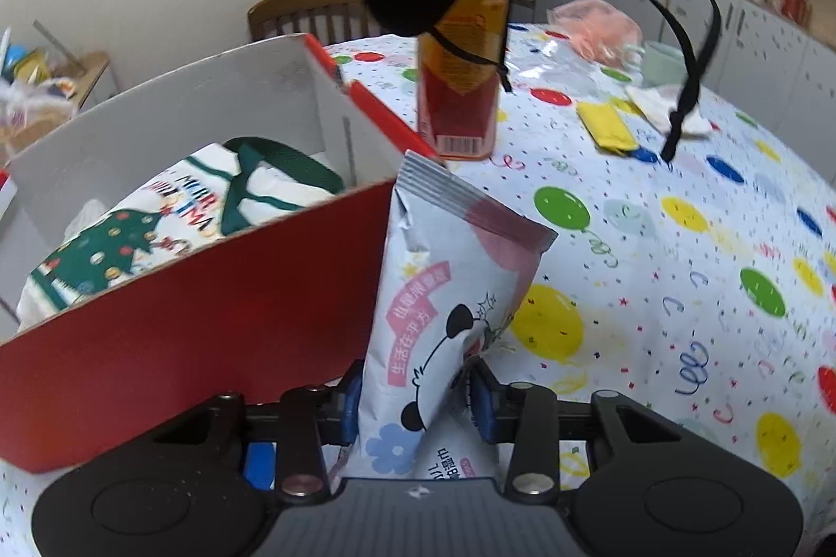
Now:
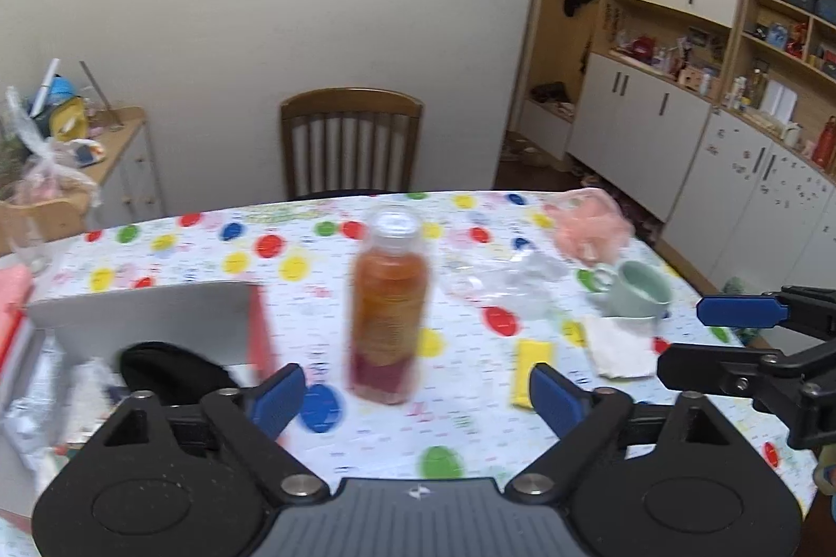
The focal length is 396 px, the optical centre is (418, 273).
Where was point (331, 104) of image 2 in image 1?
[298, 4]
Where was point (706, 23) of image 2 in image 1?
out of view
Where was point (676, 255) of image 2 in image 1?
hidden
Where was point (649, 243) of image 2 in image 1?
hidden
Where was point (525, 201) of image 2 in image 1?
[525, 28]
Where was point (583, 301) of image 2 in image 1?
[618, 86]
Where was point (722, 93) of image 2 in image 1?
out of view
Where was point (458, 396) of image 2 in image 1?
[543, 147]
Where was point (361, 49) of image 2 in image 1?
out of view
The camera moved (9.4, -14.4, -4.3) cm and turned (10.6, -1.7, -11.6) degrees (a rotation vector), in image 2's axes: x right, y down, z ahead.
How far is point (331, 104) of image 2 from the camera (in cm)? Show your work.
In image 1: (298, 4)
Lens distortion: too large to triangulate
Depth by eye ≈ 108.8 cm
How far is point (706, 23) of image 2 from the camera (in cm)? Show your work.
In image 1: out of view, so can't triangulate
Depth by eye ≈ 140.8 cm
